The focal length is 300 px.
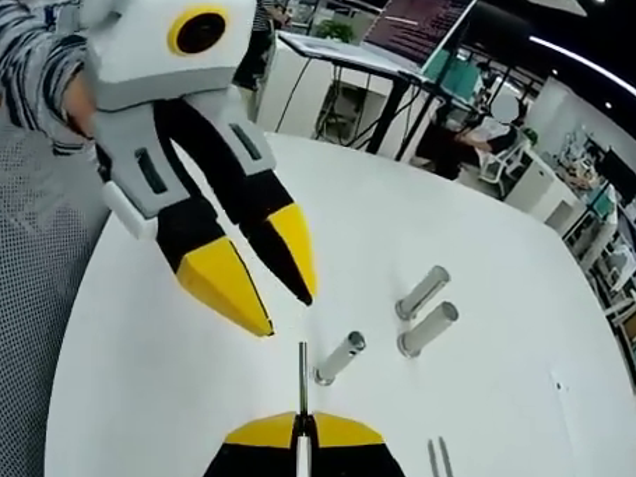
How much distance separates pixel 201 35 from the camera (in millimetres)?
96

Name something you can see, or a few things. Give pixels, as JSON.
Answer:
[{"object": "thin cotter pin", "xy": [302, 376]}]

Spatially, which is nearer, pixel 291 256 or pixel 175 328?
pixel 291 256

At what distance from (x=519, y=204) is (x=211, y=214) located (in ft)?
11.704

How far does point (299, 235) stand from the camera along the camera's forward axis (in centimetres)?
14.0

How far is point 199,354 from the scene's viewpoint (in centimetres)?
19.1

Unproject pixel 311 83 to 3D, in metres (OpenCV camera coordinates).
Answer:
(-0.021, -1.040, 1.781)

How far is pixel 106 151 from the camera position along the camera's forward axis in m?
0.101

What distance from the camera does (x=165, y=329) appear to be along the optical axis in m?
0.195

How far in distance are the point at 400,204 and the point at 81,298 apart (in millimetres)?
426

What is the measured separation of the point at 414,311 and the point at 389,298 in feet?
0.102

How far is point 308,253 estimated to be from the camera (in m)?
0.141

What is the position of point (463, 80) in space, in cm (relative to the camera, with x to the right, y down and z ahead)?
(85.5, -94.5, 139.5)

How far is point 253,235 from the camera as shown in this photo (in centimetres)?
14.0

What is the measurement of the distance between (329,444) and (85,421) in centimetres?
17.3

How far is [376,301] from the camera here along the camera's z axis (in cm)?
28.6

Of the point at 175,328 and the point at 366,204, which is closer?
the point at 175,328

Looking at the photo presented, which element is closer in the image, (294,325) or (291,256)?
(291,256)
